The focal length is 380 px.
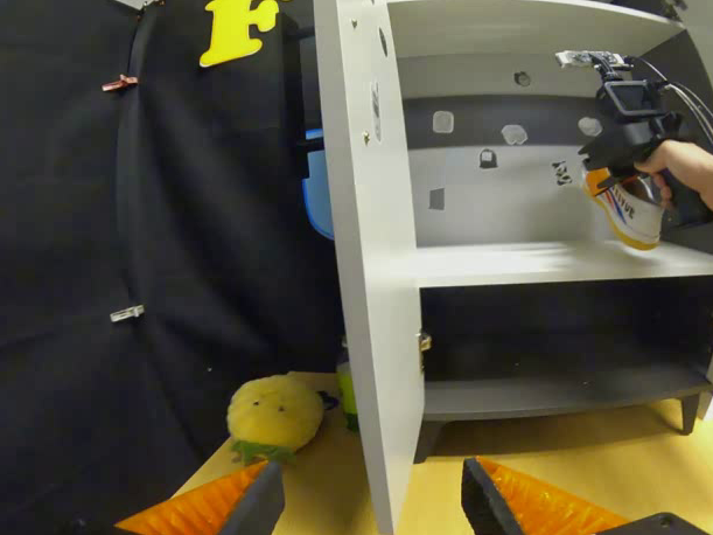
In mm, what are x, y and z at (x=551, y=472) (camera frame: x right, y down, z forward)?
(274, 324, 398)

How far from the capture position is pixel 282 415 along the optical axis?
0.519 metres

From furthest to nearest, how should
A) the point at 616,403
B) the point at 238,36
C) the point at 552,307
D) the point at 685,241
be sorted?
the point at 238,36
the point at 552,307
the point at 685,241
the point at 616,403

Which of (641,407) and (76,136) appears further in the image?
(76,136)

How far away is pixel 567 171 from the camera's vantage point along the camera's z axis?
60.2 cm

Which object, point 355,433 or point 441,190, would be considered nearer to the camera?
point 355,433

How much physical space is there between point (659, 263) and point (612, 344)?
0.229 meters

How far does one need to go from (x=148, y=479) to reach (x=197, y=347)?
0.443 metres

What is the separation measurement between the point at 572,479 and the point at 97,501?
3.190ft

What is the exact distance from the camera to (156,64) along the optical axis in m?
0.804

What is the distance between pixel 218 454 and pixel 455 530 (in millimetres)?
396

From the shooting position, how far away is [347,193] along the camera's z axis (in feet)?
0.612

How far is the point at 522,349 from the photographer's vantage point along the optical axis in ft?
1.868

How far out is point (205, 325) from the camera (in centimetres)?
86.2

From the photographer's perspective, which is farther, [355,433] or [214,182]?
[214,182]

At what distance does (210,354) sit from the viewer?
2.859 ft

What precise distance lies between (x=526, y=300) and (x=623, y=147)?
42.5 centimetres

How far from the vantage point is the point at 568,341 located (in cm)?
56.4

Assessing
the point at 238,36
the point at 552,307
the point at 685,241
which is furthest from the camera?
the point at 238,36

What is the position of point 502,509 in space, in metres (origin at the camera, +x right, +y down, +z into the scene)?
(0.047, 0.089, 0.091)

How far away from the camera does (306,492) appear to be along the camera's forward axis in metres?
0.434

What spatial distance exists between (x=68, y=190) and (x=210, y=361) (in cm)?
60.2

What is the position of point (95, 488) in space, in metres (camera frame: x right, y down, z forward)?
(-0.620, 0.562, 0.551)
